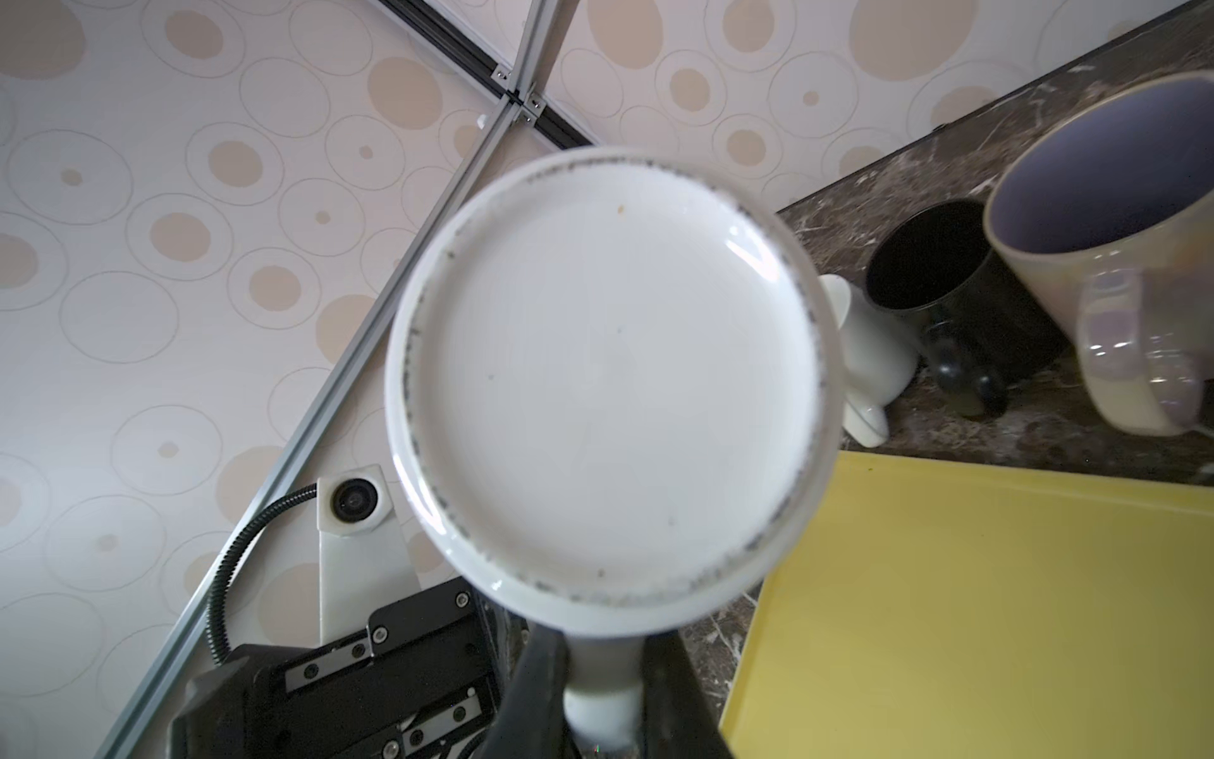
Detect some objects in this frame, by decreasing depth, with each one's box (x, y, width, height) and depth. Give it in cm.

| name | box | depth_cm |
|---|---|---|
| yellow tray | [722, 453, 492, 306] | 26.1 |
| black mug | [864, 200, 205, 219] | 26.0 |

